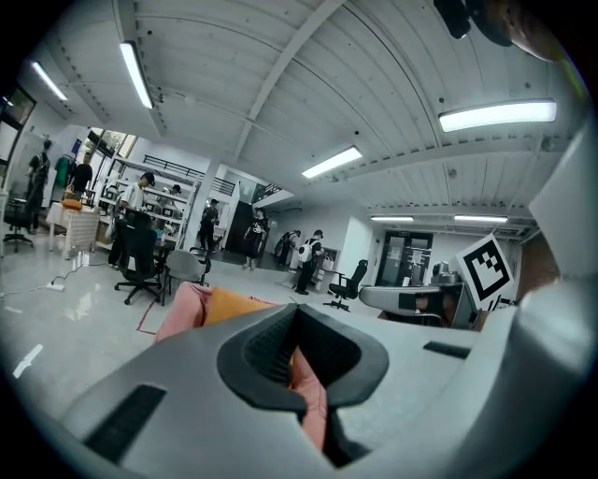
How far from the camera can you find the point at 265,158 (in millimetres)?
2922

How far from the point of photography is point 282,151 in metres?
2.527

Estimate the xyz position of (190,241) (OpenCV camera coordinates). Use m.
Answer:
(-2.337, 0.098, 2.645)

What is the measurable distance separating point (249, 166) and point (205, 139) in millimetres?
1223

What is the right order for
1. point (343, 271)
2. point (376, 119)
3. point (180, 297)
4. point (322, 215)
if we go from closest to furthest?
point (180, 297) < point (376, 119) < point (343, 271) < point (322, 215)

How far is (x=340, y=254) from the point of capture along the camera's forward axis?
3.915 metres

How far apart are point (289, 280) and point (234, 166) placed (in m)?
3.424

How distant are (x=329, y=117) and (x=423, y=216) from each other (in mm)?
3957

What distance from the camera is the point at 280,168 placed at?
3264 millimetres

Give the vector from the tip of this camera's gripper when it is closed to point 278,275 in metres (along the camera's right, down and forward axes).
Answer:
(-0.540, 1.044, 3.841)

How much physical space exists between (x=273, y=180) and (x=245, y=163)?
0.828 m

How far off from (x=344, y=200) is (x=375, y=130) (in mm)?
2765

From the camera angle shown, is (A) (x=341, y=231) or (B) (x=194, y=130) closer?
(B) (x=194, y=130)

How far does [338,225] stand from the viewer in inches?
164.23

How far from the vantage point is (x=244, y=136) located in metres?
1.992

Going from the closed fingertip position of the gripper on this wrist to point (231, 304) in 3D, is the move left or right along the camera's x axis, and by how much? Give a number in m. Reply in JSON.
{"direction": "left", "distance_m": 0.259}

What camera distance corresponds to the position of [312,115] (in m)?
1.547

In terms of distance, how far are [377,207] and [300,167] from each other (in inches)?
104.19

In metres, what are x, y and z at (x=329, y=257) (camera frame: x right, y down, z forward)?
(0.932, 0.596, 4.034)

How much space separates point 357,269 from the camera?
2.903 m

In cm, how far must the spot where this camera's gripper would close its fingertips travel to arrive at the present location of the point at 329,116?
219.1

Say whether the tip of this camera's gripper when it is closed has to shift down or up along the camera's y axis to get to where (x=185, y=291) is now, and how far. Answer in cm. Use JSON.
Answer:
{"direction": "down", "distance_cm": 17.5}

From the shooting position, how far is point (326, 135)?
1.857 m

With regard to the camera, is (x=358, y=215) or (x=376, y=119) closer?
(x=376, y=119)

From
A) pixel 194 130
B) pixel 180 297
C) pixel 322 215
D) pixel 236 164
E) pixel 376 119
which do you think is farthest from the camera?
pixel 322 215

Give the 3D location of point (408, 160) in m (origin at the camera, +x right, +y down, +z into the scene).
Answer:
(1.652, -1.143, 1.618)
